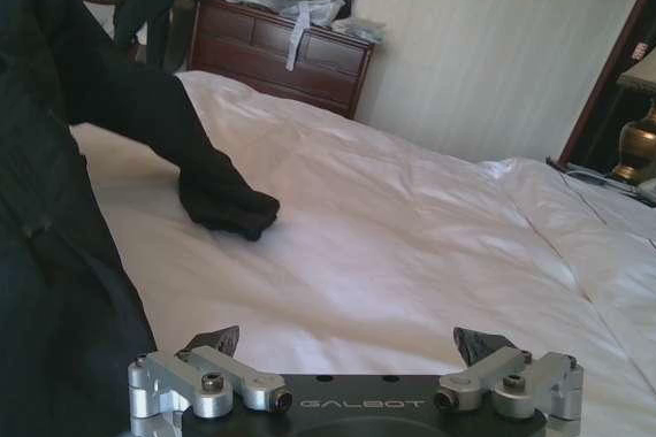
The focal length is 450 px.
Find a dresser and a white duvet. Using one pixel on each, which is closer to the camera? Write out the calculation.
Dresser: at (239, 41), depth ~ 290.7 cm
White duvet: at (401, 243), depth ~ 67.0 cm
Compare the depths: 67.0 < 290.7
Closer: white duvet
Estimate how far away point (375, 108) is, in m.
3.44
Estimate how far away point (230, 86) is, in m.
1.50
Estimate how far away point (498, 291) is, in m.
0.61
